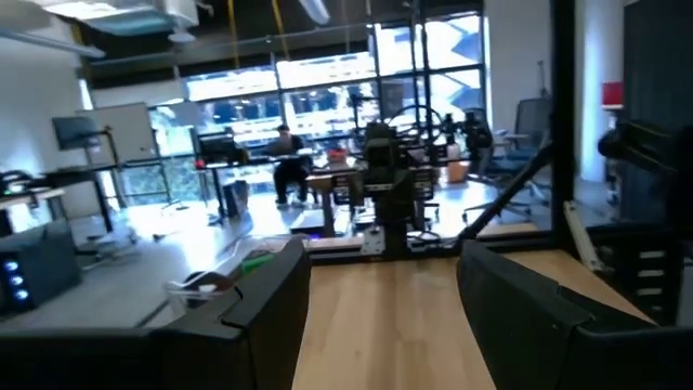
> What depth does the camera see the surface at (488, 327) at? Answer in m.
0.086
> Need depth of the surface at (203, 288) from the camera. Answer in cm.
74.3
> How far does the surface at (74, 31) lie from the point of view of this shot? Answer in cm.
433.7
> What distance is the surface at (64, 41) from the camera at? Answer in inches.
161.9
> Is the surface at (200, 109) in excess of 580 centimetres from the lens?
No.
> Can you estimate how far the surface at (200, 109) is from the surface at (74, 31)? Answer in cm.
179.7
